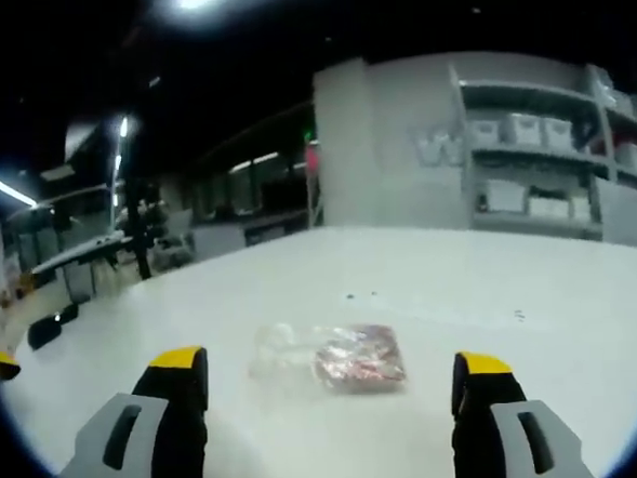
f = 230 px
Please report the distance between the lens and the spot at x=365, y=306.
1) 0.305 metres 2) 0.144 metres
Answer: 1) 0.305 metres
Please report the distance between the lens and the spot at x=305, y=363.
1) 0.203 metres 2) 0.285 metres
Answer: 1) 0.203 metres
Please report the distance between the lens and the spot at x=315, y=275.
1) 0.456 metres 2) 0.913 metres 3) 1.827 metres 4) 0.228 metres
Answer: 1) 0.456 metres
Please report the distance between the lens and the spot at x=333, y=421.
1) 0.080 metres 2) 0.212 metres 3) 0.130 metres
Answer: 3) 0.130 metres
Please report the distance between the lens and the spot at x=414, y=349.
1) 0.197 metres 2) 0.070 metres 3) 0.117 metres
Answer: 1) 0.197 metres
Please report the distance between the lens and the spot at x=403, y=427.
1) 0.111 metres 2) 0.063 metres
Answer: 1) 0.111 metres
